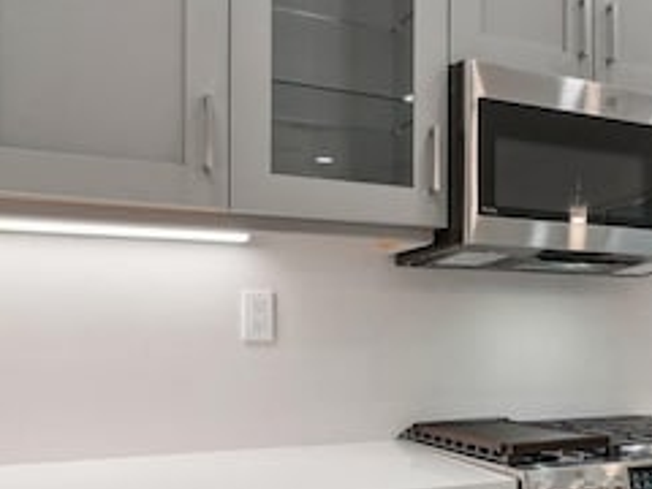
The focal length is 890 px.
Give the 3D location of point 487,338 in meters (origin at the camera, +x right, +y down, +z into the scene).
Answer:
(0.44, 0.25, 2.41)

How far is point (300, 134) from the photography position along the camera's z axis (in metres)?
1.95

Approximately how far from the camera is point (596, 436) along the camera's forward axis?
1.90m

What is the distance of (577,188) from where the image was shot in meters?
2.07

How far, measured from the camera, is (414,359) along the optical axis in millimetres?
2331

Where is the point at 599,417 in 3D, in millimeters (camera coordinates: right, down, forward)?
(780, 492, 2443)

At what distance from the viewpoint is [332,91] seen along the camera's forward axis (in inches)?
78.7

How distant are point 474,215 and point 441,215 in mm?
82

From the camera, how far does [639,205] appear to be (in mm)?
2142

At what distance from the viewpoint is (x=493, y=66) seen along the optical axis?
2010mm

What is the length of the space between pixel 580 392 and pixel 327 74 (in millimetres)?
1178

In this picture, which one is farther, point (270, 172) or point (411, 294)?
point (411, 294)

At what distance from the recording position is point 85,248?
6.97ft

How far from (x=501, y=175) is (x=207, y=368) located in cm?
82

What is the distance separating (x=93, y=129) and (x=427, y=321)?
0.96m

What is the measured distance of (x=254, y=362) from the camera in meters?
2.20

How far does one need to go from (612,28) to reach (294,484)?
1.36 m

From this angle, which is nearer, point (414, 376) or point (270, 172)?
point (270, 172)

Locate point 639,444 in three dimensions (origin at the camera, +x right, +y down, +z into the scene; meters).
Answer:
(0.71, 0.45, 1.90)

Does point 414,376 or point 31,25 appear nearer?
point 31,25

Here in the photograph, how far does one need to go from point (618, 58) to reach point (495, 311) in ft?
2.41
